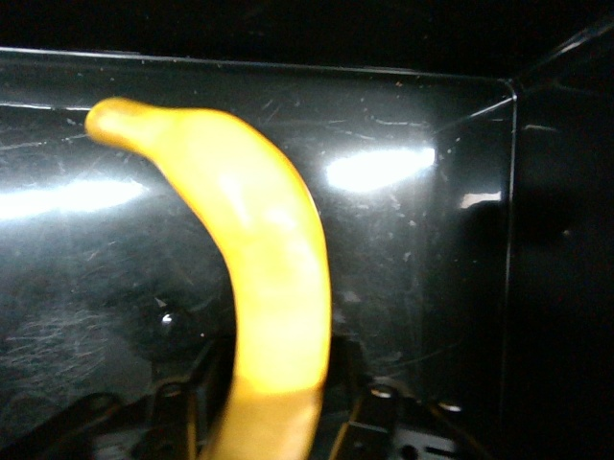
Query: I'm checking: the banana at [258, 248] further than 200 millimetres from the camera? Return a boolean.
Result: false
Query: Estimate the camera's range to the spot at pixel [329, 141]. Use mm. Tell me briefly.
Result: In this image, the depth of the spot at pixel [329, 141] is roughly 157 millimetres.
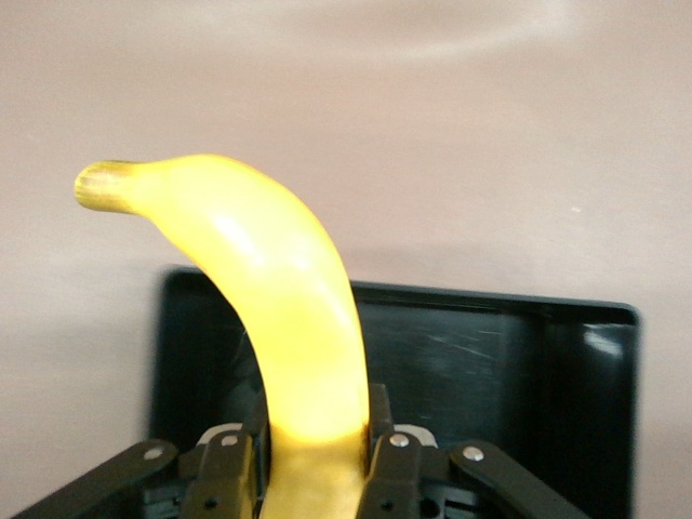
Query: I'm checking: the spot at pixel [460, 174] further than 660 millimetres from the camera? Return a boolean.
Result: false
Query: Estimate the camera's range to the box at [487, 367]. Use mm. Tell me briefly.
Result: In this image, the depth of the box at [487, 367] is roughly 366 millimetres.
